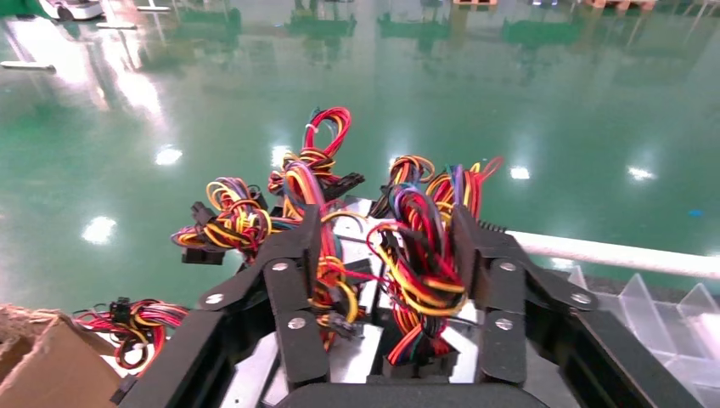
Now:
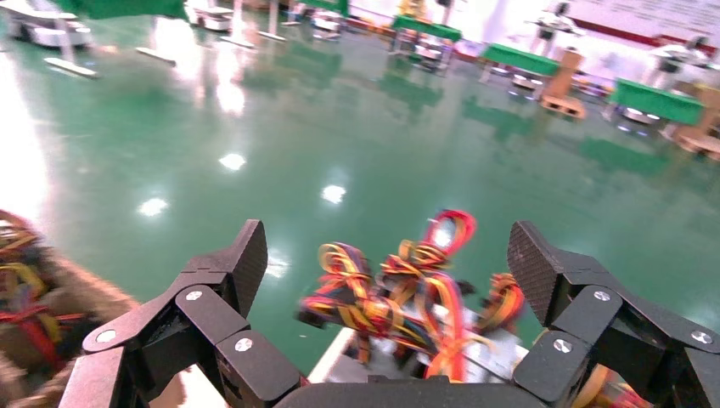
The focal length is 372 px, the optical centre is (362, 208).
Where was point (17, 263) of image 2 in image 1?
out of view
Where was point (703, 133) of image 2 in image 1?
out of view
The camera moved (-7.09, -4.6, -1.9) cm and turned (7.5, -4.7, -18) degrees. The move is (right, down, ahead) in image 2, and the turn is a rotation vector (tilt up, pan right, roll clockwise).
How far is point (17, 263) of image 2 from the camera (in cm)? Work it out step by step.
In image 1: out of view, so can't triangulate
Estimated depth ≈ 42.4 cm
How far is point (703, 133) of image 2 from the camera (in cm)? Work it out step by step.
In image 1: out of view, so can't triangulate
Estimated depth ≈ 273.8 cm
